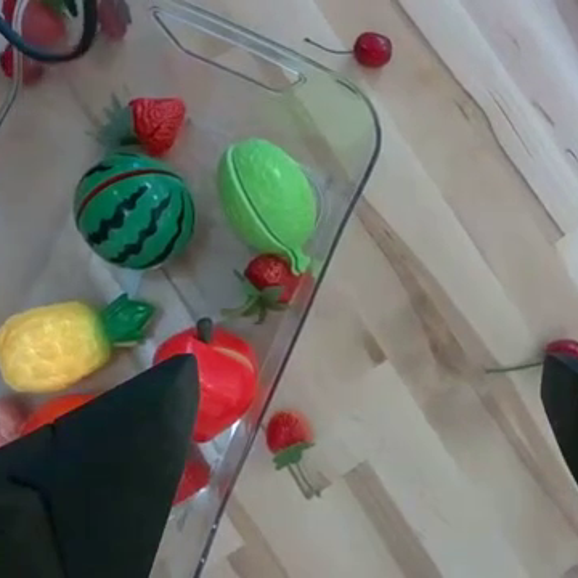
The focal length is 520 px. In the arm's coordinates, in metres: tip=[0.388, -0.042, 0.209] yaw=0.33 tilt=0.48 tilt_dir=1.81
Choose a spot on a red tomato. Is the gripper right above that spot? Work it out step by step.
Red tomato: at (212, 378)
Going straight down, the gripper lands at: (336, 358)
Offset right in the image ≈ -0.066 m
Offset up in the image ≈ -0.009 m
Image right, in the arm's axes = (cos(yaw), sin(yaw)) = (cos(0.33), sin(0.33)) = (0.946, 0.324)
Image up, in the arm's axes = (-sin(yaw), cos(yaw)) = (-0.324, 0.946)
Move = offset right × image right + offset up × image up = -0.066 × (0.946, 0.324) + (-0.009) × (-0.324, 0.946) = (-0.060, -0.030) m
New position = tip + move = (0.388, -0.042) + (-0.060, -0.030) = (0.328, -0.072) m
Length of the move = √((-0.060)² + (-0.030)²) = 0.067 m
Lined up (within 0.02 m)? 0.067 ≥ 0.02, so no
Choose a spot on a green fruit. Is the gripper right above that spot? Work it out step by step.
Green fruit: at (267, 193)
Going straight down, the gripper lands at: (336, 358)
Offset right in the image ≈ -0.041 m
Offset up in the image ≈ 0.090 m
Image right, in the arm's axes = (cos(yaw), sin(yaw)) = (cos(0.33), sin(0.33)) = (0.946, 0.324)
Image up, in the arm's axes = (-sin(yaw), cos(yaw)) = (-0.324, 0.946)
Move = offset right × image right + offset up × image up = -0.041 × (0.946, 0.324) + 0.090 × (-0.324, 0.946) = (-0.068, 0.072) m
New position = tip + move = (0.388, -0.042) + (-0.068, 0.072) = (0.320, 0.030) m
Length of the move = √((-0.068)² + 0.072²) = 0.099 m
Lined up (within 0.02 m)? 0.099 ≥ 0.02, so no
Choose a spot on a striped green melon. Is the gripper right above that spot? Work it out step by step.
Striped green melon: at (134, 211)
Going straight down, the gripper lands at: (336, 358)
Offset right in the image ≈ -0.108 m
Offset up in the image ≈ 0.075 m
Image right, in the arm's axes = (cos(yaw), sin(yaw)) = (cos(0.33), sin(0.33)) = (0.946, 0.324)
Image up, in the arm's axes = (-sin(yaw), cos(yaw)) = (-0.324, 0.946)
Move = offset right × image right + offset up × image up = -0.108 × (0.946, 0.324) + 0.075 × (-0.324, 0.946) = (-0.126, 0.036) m
New position = tip + move = (0.388, -0.042) + (-0.126, 0.036) = (0.262, -0.006) m
Length of the move = √((-0.126)² + 0.036²) = 0.131 m
Lined up (within 0.02 m)? 0.131 ≥ 0.02, so no
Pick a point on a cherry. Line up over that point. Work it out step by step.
Cherry: at (371, 50)
Going straight down, the gripper lands at: (336, 358)
Offset right in the image ≈ 0.020 m
Offset up in the image ≈ 0.196 m
Image right, in the arm's axes = (cos(yaw), sin(yaw)) = (cos(0.33), sin(0.33)) = (0.946, 0.324)
Image up, in the arm's axes = (-sin(yaw), cos(yaw)) = (-0.324, 0.946)
Move = offset right × image right + offset up × image up = 0.020 × (0.946, 0.324) + 0.196 × (-0.324, 0.946) = (-0.045, 0.192) m
New position = tip + move = (0.388, -0.042) + (-0.045, 0.192) = (0.343, 0.150) m
Length of the move = √((-0.045)² + 0.192²) = 0.197 m
Lined up before the move (within 0.02 m)? 0.197 ≥ 0.02, so no
